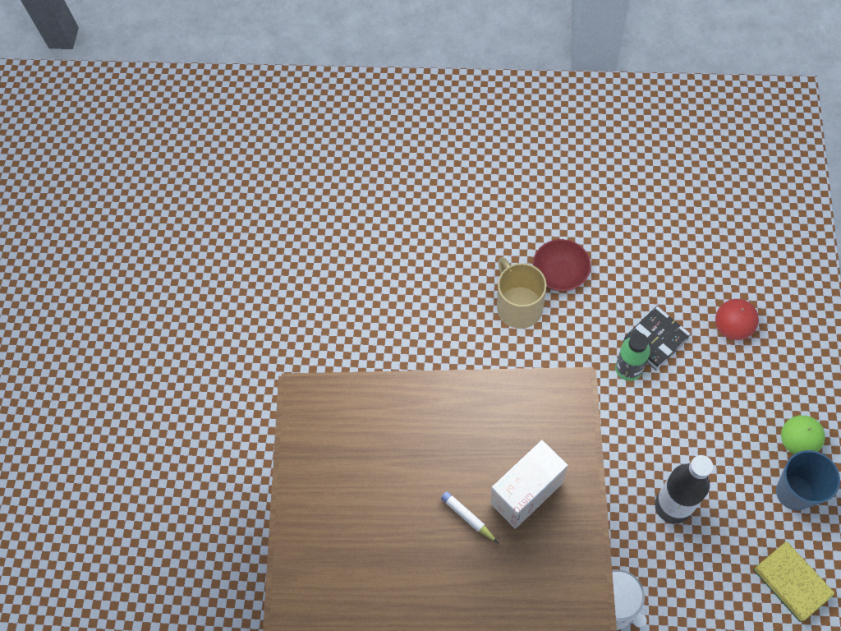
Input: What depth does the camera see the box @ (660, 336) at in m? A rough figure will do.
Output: 1.7
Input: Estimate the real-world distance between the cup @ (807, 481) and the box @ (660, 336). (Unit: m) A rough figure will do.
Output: 0.3
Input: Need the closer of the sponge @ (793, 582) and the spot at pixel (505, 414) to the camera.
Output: spot at pixel (505, 414)
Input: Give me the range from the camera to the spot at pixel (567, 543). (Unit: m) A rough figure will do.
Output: 1.2
